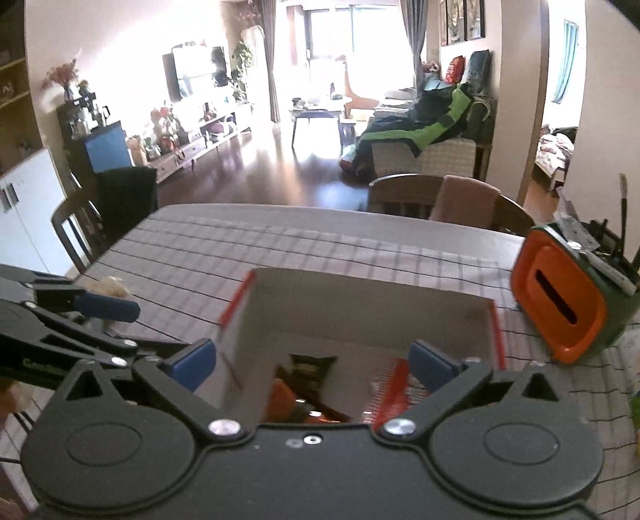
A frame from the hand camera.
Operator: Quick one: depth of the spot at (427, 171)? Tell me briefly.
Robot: 1.75 metres, roughly.
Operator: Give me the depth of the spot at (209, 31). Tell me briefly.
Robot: Estimated at 2.91 metres.
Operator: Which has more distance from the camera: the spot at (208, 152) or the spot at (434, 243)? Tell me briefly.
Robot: The spot at (208, 152).
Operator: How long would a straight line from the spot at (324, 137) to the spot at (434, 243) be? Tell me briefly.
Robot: About 3.59 metres, straight-line.
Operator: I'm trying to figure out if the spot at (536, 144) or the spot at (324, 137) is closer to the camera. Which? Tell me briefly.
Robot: The spot at (536, 144), by the look of it.
